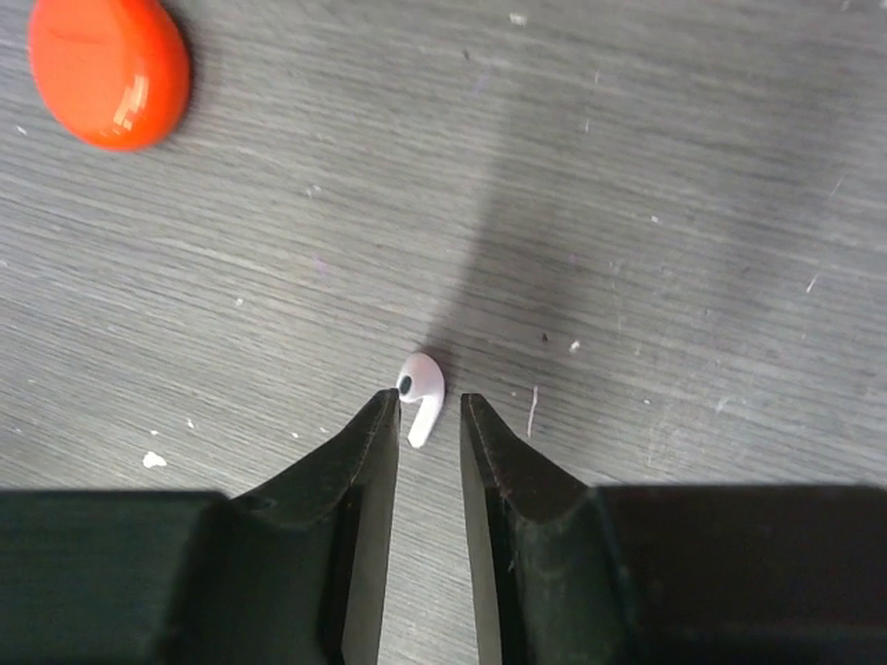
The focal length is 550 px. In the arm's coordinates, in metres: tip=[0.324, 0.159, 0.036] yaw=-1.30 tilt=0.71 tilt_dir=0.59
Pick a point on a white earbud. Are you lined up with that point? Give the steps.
White earbud: at (420, 381)
Where the gripper would land if it went straight down: (448, 380)
Offset right in the image ≈ -0.008 m
Offset up in the image ≈ 0.000 m
Image right, in the arm's axes = (cos(yaw), sin(yaw)) = (cos(-1.30), sin(-1.30)) = (0.267, -0.964)
Image up, in the arm's axes = (-sin(yaw), cos(yaw)) = (0.964, 0.267)
Move = offset right × image right + offset up × image up = -0.008 × (0.267, -0.964) + 0.000 × (0.964, 0.267) = (-0.002, 0.008) m
Target = tip + move = (0.324, 0.159) + (-0.002, 0.008) = (0.322, 0.167) m
Distance to move = √((-0.002)² + 0.008²) = 0.008 m
Lined up (within 0.02 m)? 0.008 < 0.02, so yes
